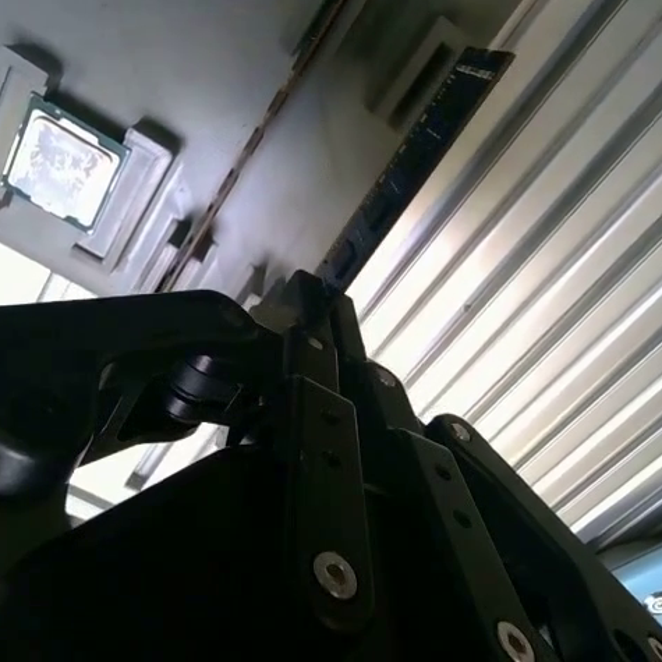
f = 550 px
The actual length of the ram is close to 72 millimetres.
